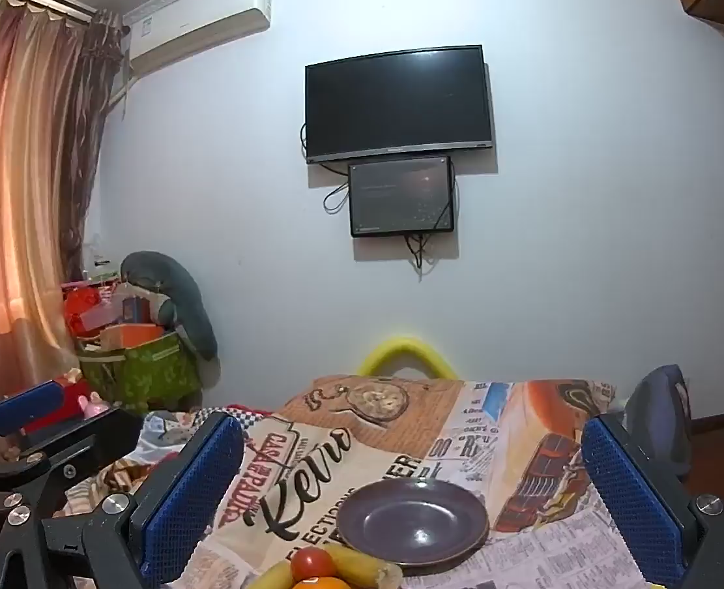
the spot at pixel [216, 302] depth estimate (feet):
6
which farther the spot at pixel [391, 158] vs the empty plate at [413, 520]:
spot at pixel [391, 158]
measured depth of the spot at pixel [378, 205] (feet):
5
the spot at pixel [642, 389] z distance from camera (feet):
4
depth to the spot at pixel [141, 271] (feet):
6
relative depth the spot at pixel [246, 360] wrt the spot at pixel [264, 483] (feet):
4
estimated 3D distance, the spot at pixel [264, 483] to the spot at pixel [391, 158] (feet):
4
